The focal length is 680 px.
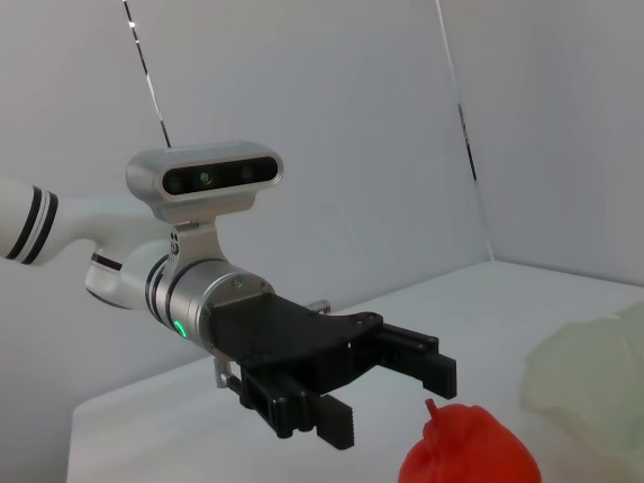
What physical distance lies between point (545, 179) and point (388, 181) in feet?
0.712

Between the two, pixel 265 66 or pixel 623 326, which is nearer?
pixel 623 326

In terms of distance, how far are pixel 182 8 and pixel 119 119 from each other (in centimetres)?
15.7

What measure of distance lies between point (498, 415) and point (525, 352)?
0.405 feet

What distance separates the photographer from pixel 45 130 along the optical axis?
82.9cm

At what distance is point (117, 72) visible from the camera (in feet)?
2.762

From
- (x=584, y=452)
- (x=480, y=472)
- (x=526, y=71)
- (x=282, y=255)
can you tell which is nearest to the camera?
(x=480, y=472)

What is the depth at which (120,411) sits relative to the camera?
2.500ft

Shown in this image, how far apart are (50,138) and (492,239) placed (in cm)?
60.8

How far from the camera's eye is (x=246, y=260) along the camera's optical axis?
91.0 cm

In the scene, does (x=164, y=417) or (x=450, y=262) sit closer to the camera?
(x=164, y=417)

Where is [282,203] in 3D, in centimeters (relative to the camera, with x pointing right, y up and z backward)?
(-5.3, 5.1, -91.3)

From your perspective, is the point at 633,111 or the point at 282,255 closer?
the point at 633,111

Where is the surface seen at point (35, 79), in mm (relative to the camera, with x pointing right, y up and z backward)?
(-335, 191, -819)

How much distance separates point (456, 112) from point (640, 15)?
0.357 meters

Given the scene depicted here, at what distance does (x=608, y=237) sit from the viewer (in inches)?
29.75

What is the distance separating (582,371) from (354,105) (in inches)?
20.91

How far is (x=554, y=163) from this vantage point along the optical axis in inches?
31.66

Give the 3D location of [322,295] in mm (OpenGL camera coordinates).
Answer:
(0, -76, -944)

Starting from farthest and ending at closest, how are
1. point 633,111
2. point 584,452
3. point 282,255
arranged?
1. point 282,255
2. point 633,111
3. point 584,452

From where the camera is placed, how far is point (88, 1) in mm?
824

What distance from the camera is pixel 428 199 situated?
969 mm

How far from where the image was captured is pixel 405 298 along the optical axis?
0.910m
